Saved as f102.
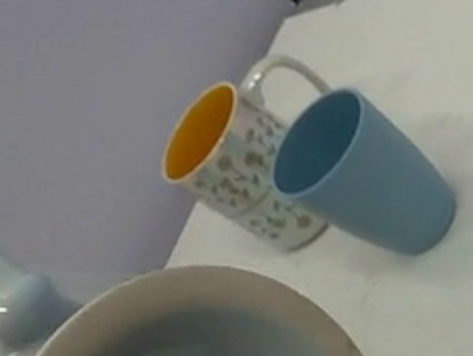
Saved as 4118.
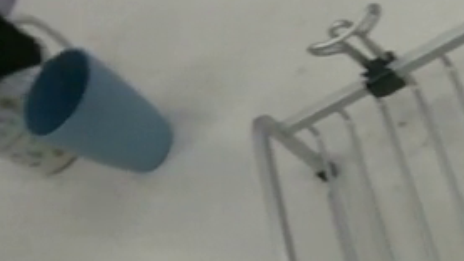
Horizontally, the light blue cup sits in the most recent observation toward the left.
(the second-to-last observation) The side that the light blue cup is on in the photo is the right.
